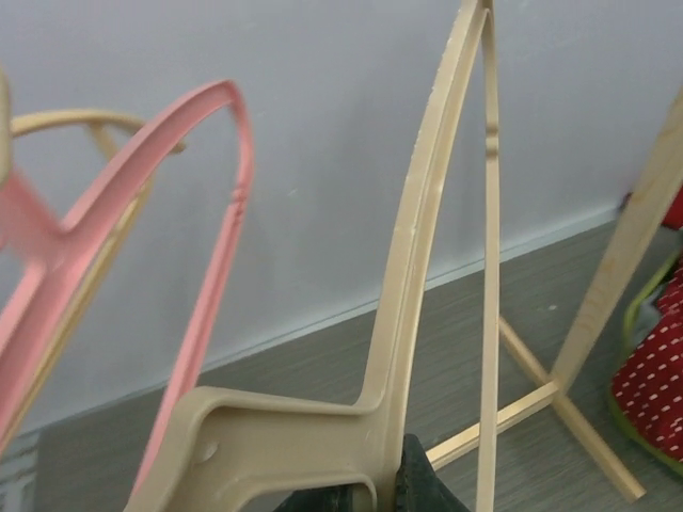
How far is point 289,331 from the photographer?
59.5cm

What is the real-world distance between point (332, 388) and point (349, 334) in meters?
0.071

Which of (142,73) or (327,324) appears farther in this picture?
(327,324)

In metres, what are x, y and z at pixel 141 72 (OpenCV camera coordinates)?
(-0.139, -0.128, 0.334)

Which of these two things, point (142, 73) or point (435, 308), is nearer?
point (142, 73)

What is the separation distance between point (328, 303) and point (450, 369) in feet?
0.571

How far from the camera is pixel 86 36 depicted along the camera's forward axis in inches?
12.30

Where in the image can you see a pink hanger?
[229,224]

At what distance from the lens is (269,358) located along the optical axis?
582 millimetres

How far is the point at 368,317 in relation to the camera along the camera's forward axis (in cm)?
58.9

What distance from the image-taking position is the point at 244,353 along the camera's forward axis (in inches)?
23.29

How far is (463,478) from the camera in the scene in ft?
1.564

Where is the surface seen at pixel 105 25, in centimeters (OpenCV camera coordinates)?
(-15.2, -15.0, 31.3)

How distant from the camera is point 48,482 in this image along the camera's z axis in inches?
20.50

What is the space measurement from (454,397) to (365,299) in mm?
164

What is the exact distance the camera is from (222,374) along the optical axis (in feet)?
1.901

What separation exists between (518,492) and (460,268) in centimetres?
27.3
